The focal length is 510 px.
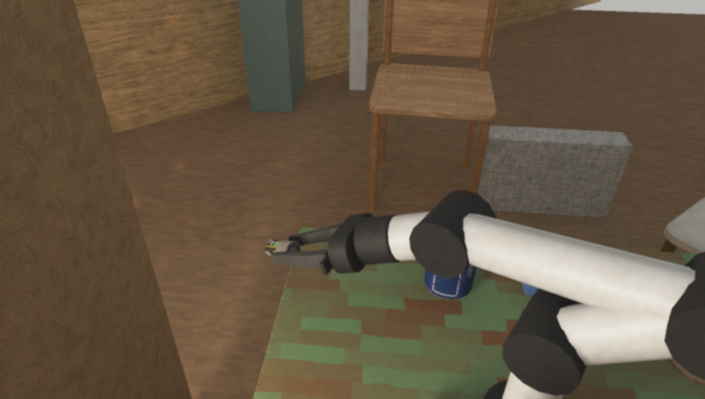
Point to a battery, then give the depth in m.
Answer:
(281,246), 0.701 m

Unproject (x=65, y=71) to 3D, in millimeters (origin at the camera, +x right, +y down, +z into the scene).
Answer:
(-398, -177, 708)

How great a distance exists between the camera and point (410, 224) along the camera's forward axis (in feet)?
1.946

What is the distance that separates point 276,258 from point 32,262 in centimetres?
31.5

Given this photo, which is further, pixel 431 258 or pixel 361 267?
pixel 361 267

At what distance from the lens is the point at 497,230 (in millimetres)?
523

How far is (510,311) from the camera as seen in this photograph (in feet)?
2.457

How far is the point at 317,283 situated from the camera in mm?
792

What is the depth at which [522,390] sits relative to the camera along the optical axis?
52.5cm

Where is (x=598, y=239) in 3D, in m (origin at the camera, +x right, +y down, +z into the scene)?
(0.918, 0.151, 1.911)

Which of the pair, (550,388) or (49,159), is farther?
(49,159)

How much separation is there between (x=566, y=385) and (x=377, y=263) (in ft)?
0.814

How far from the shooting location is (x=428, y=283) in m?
0.770

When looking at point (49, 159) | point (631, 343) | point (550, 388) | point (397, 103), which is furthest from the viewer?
point (397, 103)

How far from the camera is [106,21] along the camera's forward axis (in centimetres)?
227.4

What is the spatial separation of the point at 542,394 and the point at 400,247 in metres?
0.211

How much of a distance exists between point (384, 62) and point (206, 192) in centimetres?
90.7

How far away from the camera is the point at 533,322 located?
1.572 ft
